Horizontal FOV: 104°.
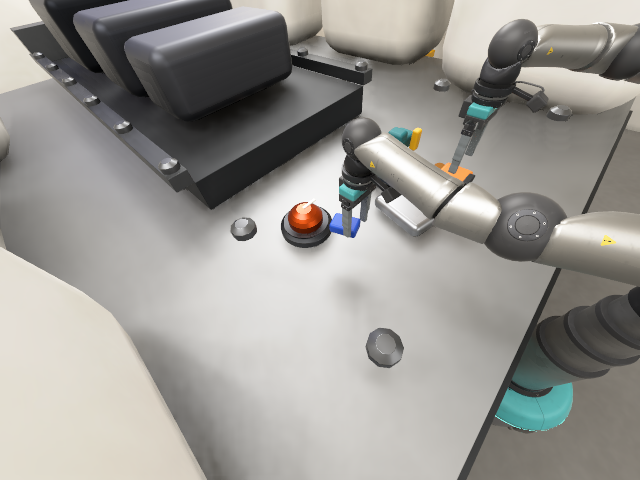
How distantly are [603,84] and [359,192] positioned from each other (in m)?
1.062

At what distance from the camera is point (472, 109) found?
1.641ft

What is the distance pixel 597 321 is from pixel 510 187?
0.446m

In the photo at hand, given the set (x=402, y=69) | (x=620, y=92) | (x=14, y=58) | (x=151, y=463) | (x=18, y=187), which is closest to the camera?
(x=151, y=463)

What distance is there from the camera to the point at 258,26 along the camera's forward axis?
938mm

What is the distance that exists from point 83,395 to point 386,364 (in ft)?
1.157

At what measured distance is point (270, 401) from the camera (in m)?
0.506

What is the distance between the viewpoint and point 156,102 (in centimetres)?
98.3

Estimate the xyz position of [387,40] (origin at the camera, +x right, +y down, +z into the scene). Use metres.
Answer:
(0.366, -1.082, 1.358)

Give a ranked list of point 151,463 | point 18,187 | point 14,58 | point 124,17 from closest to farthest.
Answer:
point 151,463 < point 124,17 < point 18,187 < point 14,58

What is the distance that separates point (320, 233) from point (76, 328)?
529mm

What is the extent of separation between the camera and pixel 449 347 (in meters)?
0.543

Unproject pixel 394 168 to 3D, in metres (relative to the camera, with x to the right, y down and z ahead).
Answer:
(0.113, -0.108, 0.380)

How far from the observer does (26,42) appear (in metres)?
1.588

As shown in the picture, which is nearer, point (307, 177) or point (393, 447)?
point (393, 447)

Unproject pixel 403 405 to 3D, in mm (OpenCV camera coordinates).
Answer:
(162, 321, 486)

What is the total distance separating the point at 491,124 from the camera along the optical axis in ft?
3.490

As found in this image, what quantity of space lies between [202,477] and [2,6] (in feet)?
12.258

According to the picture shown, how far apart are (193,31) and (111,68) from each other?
1.617ft

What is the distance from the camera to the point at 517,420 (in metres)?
0.812

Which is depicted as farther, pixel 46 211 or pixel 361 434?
pixel 46 211

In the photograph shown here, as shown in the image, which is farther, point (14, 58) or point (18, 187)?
point (14, 58)

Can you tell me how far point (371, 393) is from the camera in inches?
19.75
